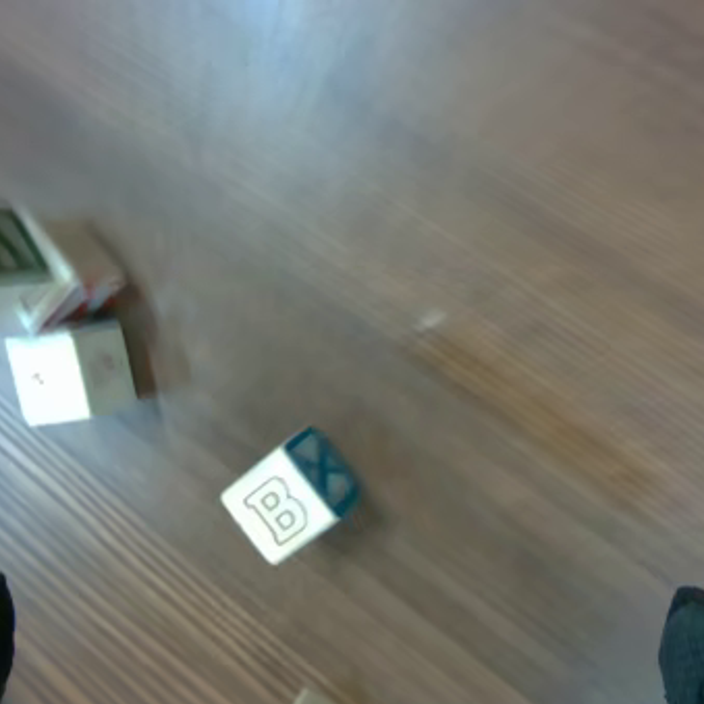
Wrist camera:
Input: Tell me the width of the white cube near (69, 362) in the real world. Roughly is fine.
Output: 4 cm
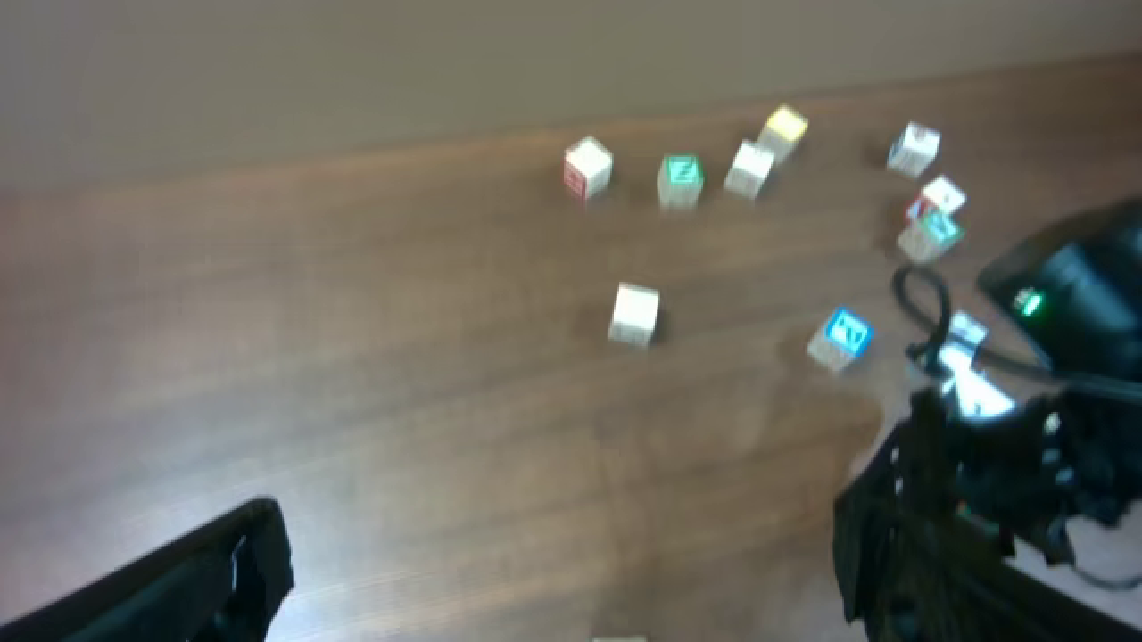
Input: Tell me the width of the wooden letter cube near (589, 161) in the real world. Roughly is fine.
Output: 5 cm
